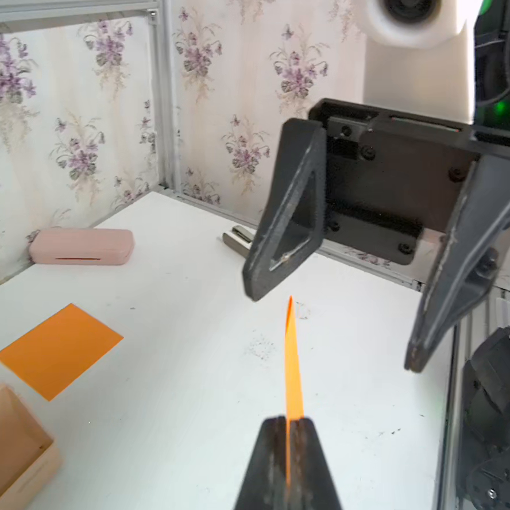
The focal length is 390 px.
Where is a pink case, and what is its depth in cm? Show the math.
Position in the image: (60, 246)
Edges: (30, 245), (133, 247)
Span in pixels = sqrt((133 - 30)**2 + (247 - 245)**2) = 103 px
Physical span ~ 17.4 cm
Depth = focal length * physical span / span in pixels = 390 * 17.4 / 103 = 65.9 cm
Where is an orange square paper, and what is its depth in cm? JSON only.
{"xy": [60, 349], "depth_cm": 55.1}
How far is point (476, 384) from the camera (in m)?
0.580
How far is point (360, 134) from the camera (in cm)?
18.8
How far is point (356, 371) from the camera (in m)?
0.580
